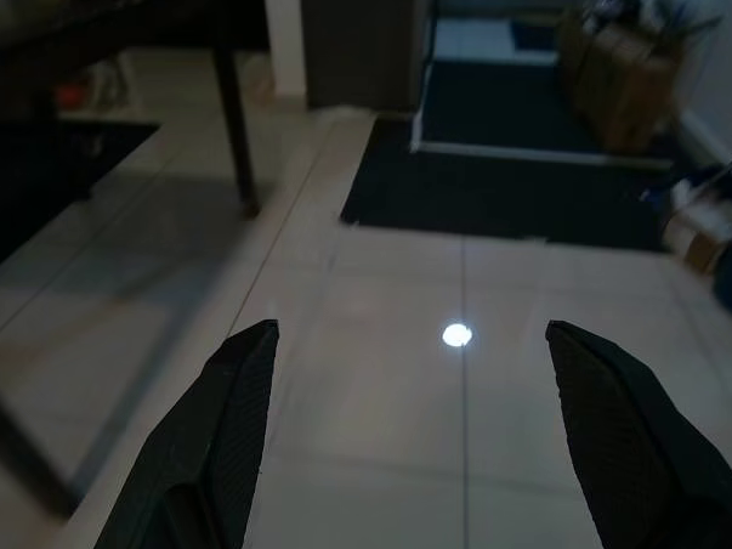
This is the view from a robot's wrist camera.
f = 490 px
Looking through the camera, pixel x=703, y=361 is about 104.0 cm away.
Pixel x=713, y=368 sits 102.2 cm from the camera.
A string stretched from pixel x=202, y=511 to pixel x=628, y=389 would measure 6.8 cm.
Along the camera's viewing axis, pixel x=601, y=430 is 8.7 cm out.
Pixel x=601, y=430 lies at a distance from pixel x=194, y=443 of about 6.8 cm.
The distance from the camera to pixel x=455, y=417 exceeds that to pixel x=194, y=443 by 88.1 cm.
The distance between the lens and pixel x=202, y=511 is 6.9 cm.
